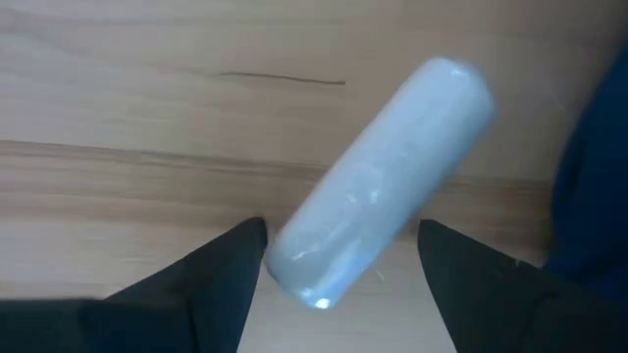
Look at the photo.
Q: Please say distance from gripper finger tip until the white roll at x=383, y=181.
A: approximately 0.027 meters
